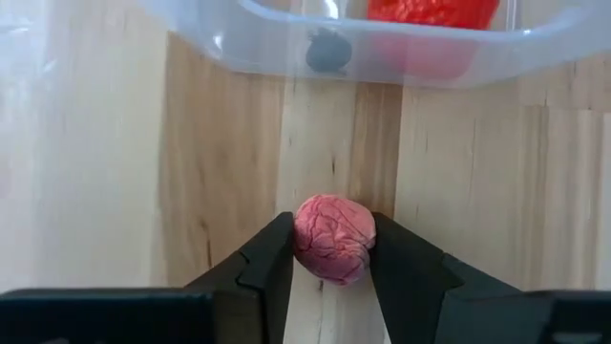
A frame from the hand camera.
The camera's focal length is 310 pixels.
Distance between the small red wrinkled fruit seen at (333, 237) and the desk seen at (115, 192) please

about 8.0 cm

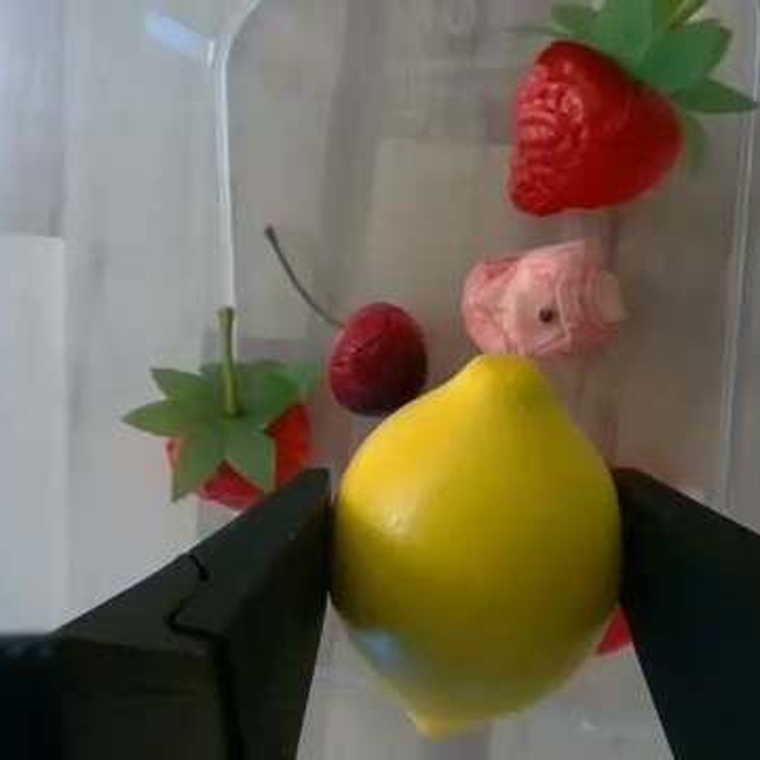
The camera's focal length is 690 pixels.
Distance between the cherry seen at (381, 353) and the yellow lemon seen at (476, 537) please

about 6.3 cm

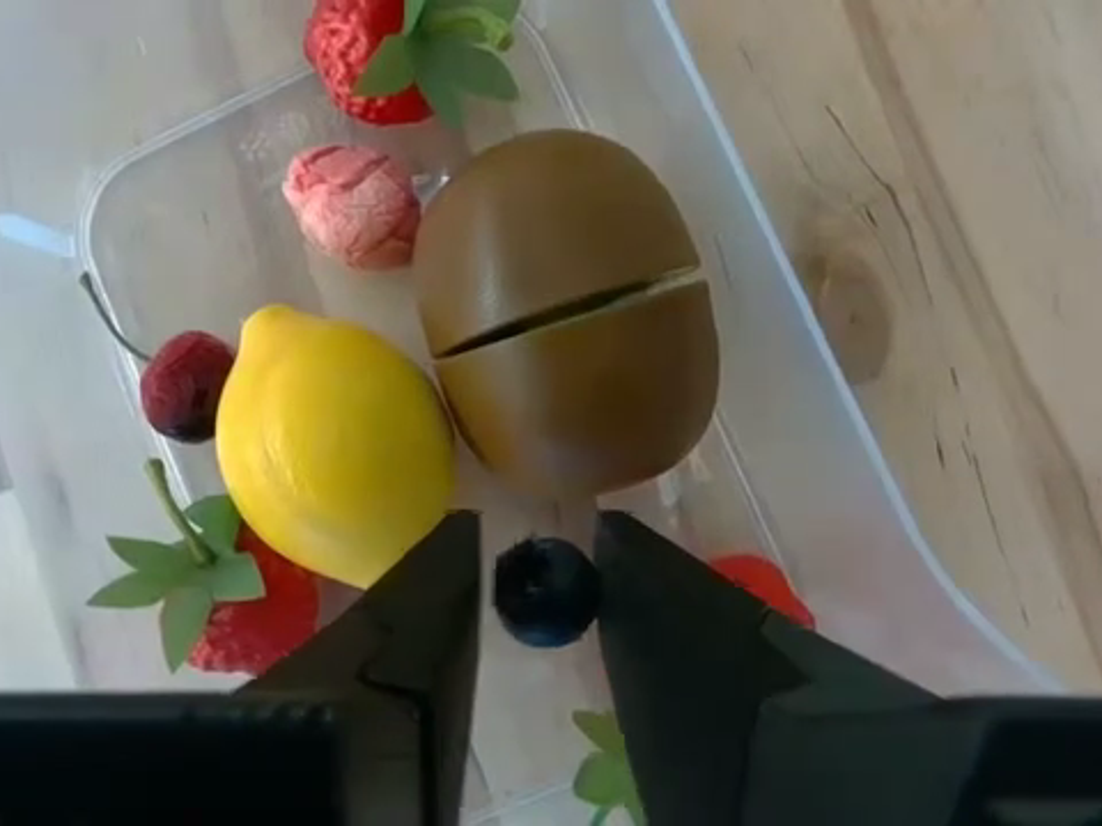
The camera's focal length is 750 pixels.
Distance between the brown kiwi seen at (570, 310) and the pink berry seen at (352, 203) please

about 5.2 cm

